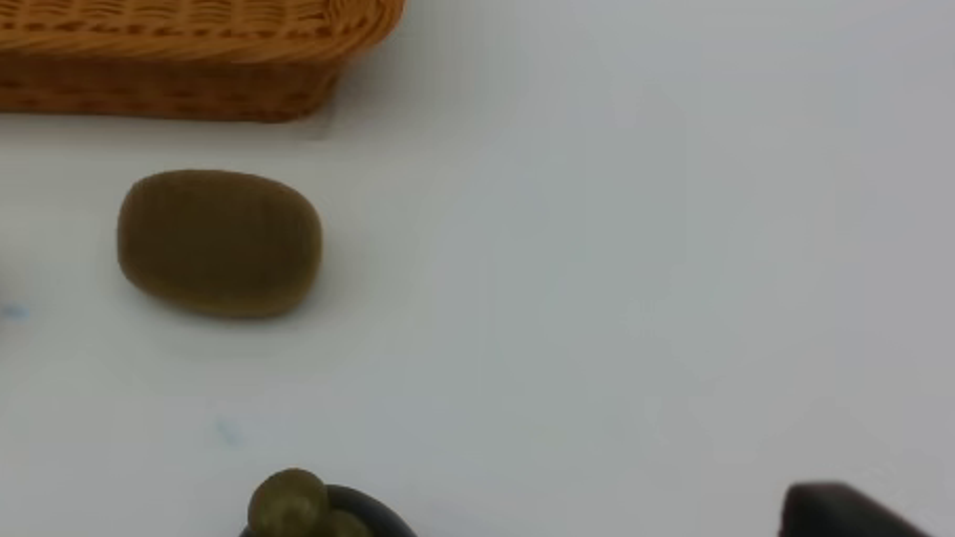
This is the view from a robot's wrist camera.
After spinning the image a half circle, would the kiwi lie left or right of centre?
Right.
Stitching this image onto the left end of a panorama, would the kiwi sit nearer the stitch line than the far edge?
No.
